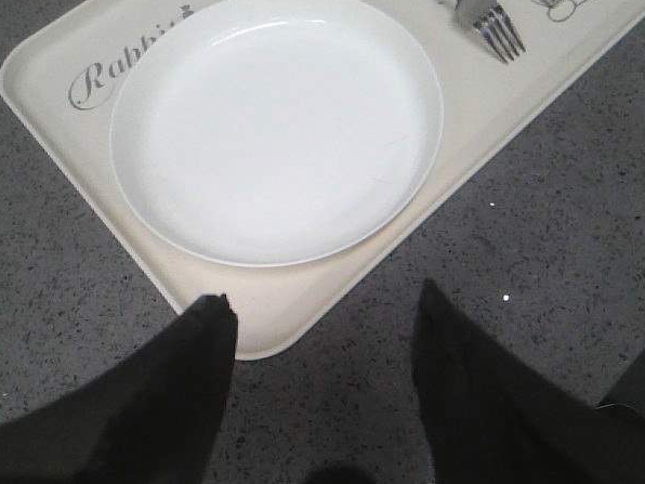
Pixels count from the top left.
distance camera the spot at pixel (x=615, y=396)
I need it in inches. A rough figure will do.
9

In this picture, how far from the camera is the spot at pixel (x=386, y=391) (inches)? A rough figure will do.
10

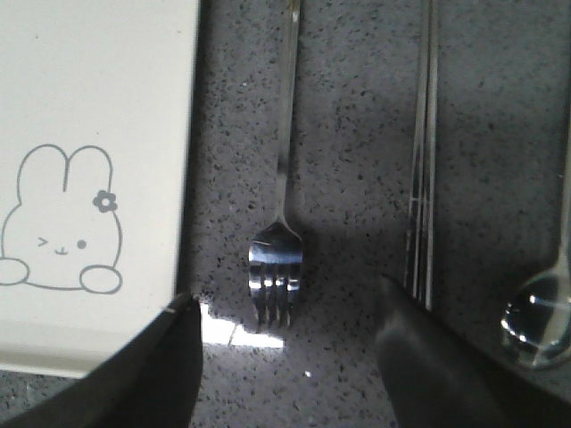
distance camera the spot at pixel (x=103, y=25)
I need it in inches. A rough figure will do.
9

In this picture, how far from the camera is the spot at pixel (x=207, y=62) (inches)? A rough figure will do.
9

